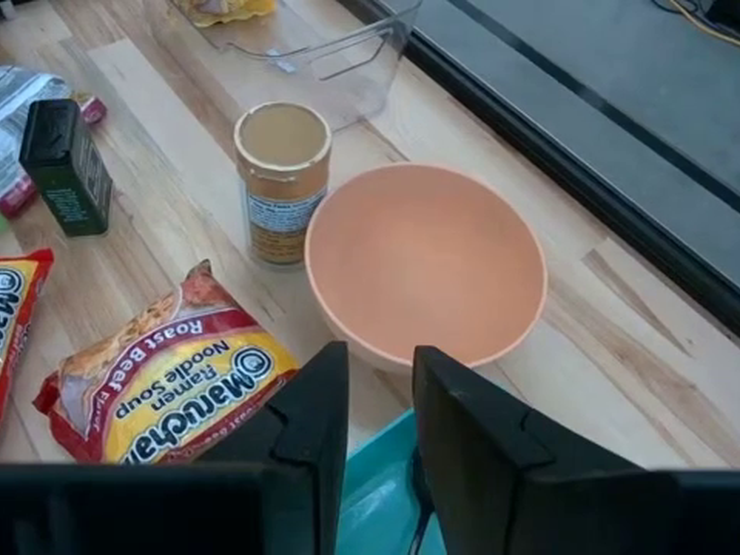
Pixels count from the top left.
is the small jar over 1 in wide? Yes
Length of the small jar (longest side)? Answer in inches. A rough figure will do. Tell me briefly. It's 4 in long.
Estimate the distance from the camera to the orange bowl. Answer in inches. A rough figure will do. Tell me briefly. Looks like 15 in.
